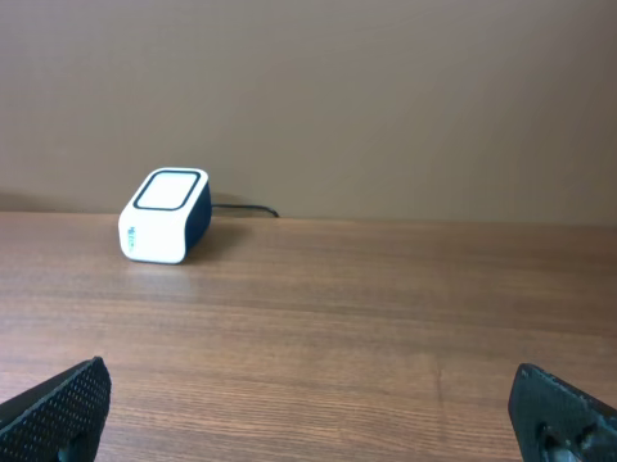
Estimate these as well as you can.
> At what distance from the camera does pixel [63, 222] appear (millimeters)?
roughly 645 mm
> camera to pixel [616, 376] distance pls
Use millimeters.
roughly 335 mm
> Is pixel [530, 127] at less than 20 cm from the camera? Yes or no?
no
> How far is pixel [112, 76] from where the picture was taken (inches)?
roughly 22.8 in
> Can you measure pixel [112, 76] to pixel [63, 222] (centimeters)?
roughly 23.9 cm
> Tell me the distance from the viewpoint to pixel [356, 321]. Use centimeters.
roughly 40.9 cm
